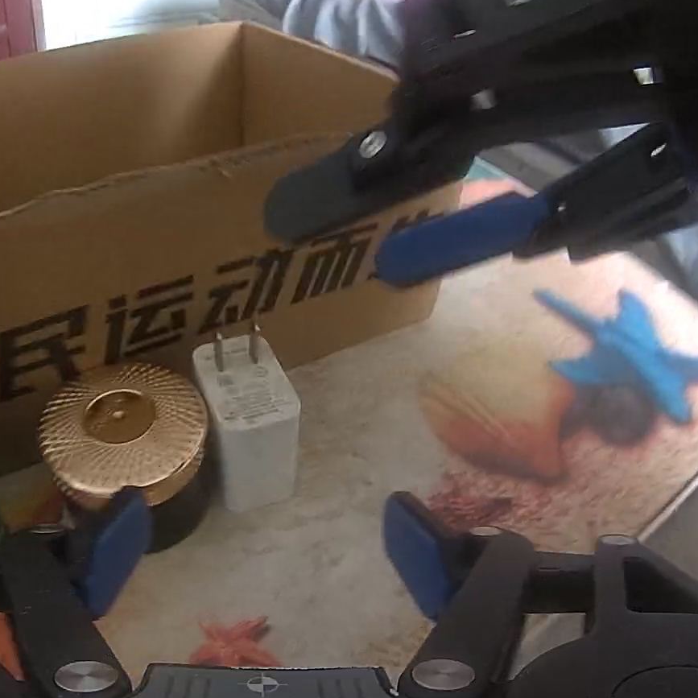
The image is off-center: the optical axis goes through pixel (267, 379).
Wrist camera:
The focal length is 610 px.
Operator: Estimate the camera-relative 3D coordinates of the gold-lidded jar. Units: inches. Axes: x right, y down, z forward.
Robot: (-1.7, 0.9, 7.3)
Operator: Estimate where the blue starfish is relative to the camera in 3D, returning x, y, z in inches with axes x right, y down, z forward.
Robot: (8.1, -0.4, 11.6)
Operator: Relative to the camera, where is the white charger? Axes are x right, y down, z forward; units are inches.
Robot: (-0.2, 0.8, 7.4)
